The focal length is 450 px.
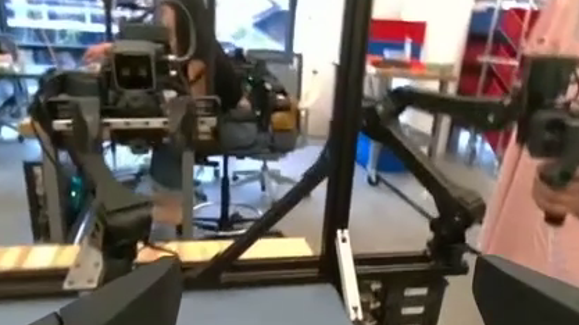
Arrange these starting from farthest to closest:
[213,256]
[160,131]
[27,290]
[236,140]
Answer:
[236,140]
[213,256]
[27,290]
[160,131]

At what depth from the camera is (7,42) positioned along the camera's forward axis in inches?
142.45

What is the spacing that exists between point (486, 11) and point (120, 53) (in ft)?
13.052

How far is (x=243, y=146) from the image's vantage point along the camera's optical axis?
104.22 inches

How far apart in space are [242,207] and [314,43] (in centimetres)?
138.7

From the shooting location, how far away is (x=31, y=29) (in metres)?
3.627

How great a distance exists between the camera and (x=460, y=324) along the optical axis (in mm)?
2051

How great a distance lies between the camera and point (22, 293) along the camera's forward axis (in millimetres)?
729

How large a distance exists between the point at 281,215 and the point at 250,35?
285.3 cm

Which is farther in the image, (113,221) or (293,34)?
(293,34)

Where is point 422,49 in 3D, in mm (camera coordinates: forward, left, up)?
(4081, -1182, 999)

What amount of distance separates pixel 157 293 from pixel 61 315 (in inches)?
0.82

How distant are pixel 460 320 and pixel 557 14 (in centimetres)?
139.8

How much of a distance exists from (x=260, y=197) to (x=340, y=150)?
239.3cm

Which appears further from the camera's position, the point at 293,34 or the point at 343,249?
the point at 293,34

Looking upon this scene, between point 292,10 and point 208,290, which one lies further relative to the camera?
point 292,10

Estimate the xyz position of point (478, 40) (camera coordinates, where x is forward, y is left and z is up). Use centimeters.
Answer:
(399.0, -163.8, 105.0)

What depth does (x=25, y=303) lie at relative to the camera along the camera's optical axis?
28.13 inches

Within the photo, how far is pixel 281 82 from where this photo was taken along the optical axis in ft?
9.209

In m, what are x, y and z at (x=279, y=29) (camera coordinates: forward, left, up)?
(3.477, 0.076, 0.996)

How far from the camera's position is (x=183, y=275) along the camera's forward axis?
82.3 centimetres

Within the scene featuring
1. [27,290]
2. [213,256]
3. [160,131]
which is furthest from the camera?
[213,256]

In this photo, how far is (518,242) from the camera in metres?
2.322
